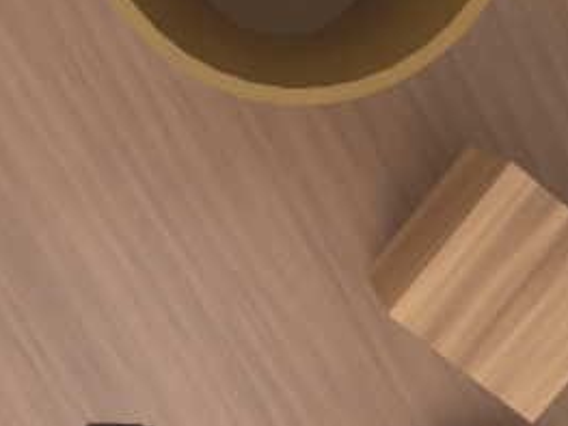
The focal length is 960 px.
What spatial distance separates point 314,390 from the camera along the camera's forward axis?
0.943 feet

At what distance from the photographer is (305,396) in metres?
0.288

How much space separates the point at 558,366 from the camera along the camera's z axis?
0.240 meters

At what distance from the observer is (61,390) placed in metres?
0.284

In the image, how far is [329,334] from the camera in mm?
285

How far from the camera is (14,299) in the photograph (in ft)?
0.918

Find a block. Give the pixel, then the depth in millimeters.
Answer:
(506, 282), 236 millimeters

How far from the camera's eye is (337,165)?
0.277 m
